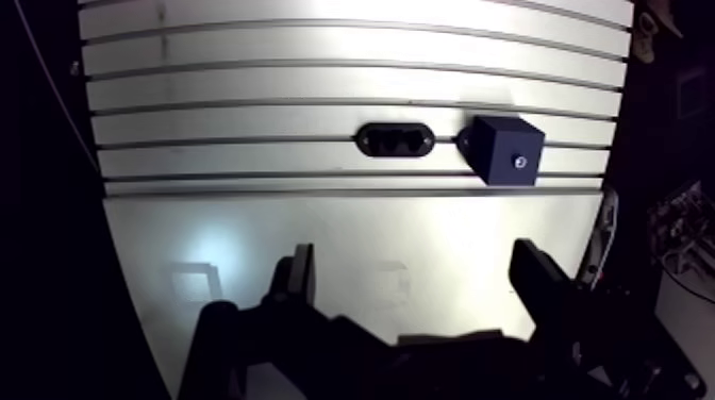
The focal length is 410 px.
Measured from the camera, the spot at column 395, row 38 is 474 millimeters away.
The estimated depth of the spot at column 434, row 151 from the camera is 549 millimeters.
The z-distance from the camera to the spot at column 499, row 325 is 703 millimeters.
